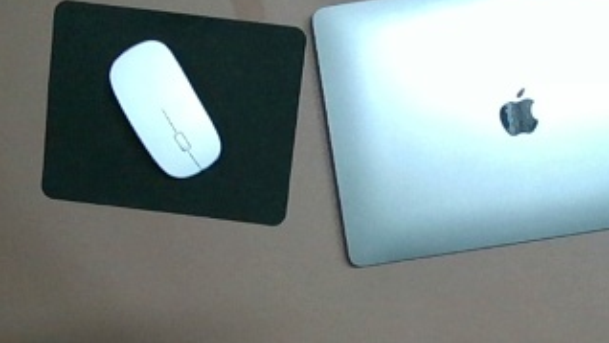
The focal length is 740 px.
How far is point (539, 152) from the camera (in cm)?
60.5
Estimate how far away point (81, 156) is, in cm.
61.9
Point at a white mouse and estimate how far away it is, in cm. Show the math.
Pixel: (157, 98)
Endpoints: (128, 48), (200, 171)
Apparent span = sqrt((200 - 128)**2 + (171 - 48)**2) = 143 px
Physical span ~ 11.3 cm
Distance = focal length * physical span / apparent span = 740 * 11.3 / 143 = 58.5 cm
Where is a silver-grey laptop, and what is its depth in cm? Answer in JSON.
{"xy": [523, 108], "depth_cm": 60.0}
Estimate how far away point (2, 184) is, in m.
0.62
